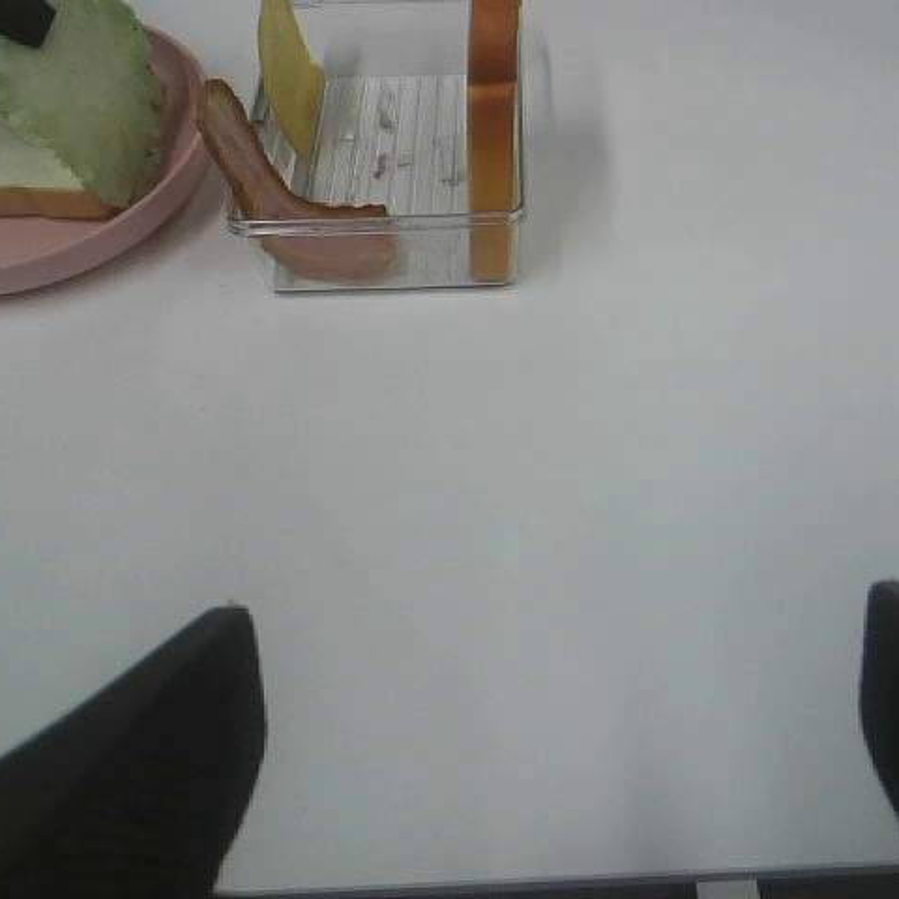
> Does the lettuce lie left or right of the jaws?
left
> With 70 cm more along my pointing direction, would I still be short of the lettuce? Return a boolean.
False
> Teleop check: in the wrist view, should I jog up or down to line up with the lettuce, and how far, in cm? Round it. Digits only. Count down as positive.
-5
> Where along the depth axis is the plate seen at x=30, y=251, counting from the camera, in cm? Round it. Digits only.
47
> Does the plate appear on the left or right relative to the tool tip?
left
